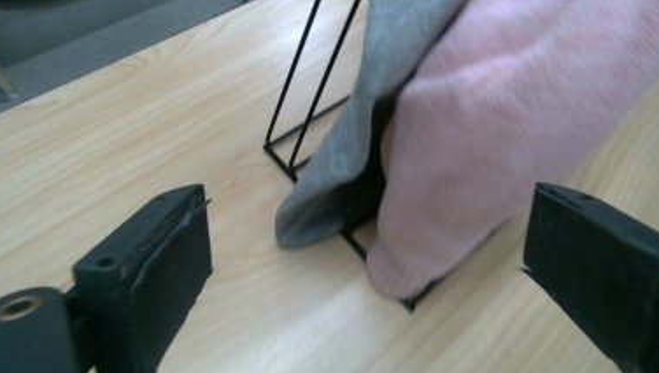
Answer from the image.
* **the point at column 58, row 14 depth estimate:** 1318 mm
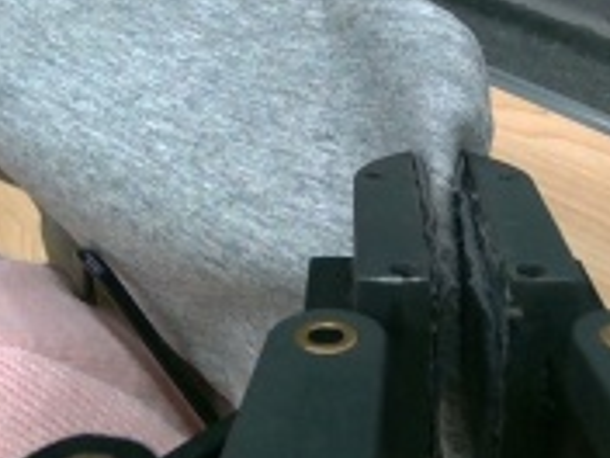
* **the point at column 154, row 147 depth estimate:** 136 mm
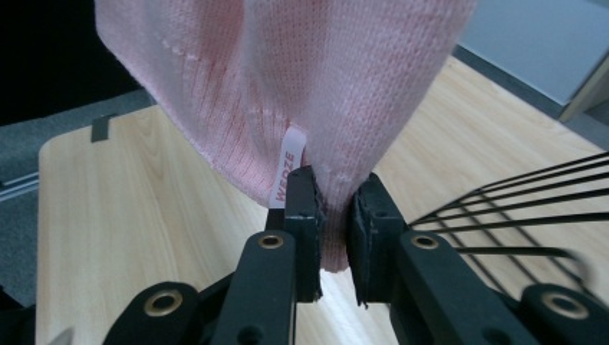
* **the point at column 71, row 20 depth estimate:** 1074 mm
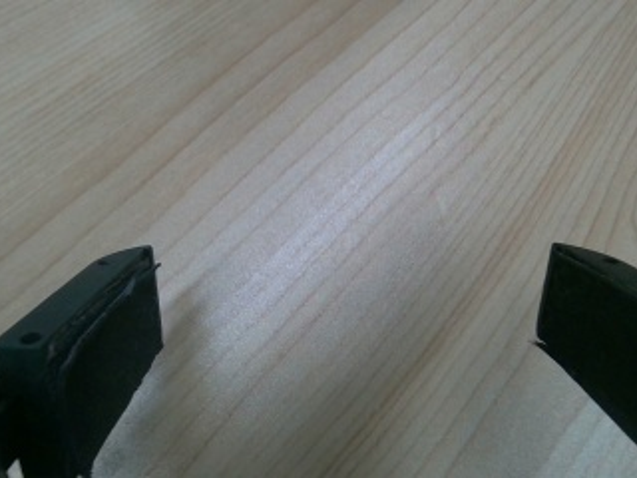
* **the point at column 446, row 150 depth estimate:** 137 mm
